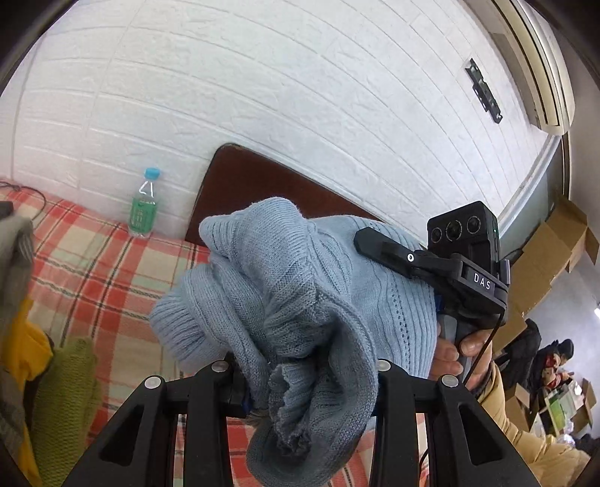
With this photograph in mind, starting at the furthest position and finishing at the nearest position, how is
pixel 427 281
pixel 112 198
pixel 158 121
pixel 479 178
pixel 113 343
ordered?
pixel 479 178
pixel 112 198
pixel 158 121
pixel 113 343
pixel 427 281

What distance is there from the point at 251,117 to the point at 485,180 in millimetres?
796

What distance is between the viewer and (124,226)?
1.361ft

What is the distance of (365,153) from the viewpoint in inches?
19.15

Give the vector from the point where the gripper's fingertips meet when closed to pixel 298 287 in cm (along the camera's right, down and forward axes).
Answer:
(0.0, -2.5, -4.4)

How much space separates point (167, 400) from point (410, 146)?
0.638m

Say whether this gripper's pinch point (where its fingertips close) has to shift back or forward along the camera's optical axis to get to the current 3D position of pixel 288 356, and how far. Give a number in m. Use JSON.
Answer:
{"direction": "back", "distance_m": 0.044}

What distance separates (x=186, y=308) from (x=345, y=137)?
486 millimetres

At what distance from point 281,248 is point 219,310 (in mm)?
40

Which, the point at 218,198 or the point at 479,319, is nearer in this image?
the point at 479,319

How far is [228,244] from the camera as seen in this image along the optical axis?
0.357 feet

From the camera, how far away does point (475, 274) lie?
109 millimetres

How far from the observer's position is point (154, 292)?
361 millimetres

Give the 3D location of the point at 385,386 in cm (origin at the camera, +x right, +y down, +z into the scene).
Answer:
(3.0, 4.4, 6.9)

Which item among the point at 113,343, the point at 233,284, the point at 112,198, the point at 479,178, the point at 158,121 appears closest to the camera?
the point at 233,284

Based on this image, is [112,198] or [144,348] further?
[112,198]

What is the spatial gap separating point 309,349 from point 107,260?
45.3 centimetres

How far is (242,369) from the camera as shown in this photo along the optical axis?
0.271ft

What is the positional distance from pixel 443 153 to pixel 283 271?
66.6cm

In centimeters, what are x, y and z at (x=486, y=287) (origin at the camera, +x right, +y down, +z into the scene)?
(11.7, 1.6, 11.0)

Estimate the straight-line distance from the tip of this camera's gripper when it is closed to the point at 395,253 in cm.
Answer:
7.0

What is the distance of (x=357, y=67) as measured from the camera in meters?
0.340

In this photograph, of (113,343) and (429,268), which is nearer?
(429,268)

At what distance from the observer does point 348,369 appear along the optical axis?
0.076m

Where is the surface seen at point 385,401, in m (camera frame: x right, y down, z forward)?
(0.028, 0.045, 0.061)

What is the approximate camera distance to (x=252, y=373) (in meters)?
0.081

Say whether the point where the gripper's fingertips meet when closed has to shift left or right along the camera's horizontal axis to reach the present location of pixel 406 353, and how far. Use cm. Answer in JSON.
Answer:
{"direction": "right", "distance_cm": 6.3}
